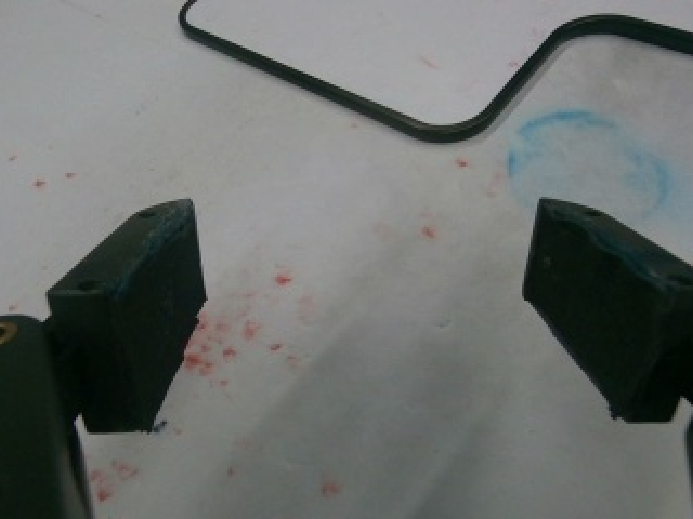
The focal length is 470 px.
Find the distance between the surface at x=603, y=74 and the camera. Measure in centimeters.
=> Around 16.5cm
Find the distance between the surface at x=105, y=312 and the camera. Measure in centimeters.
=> Around 7.2cm
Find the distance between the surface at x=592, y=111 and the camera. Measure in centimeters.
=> Around 15.7cm
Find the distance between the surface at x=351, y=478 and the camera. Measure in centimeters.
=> Around 11.0cm
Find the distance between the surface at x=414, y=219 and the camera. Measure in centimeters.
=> Around 14.5cm
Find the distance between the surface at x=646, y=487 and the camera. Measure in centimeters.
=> Around 10.1cm
